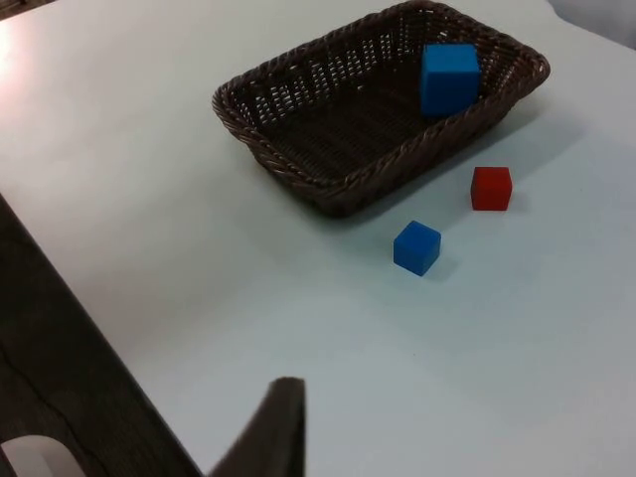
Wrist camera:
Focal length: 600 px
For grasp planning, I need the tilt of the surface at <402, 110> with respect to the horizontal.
0 deg

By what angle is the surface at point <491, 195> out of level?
86 deg

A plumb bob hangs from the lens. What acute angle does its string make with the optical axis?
43 deg

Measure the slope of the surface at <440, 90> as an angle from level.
88 deg

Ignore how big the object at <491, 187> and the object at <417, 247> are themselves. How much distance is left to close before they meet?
3 inches

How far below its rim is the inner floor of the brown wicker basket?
2 inches

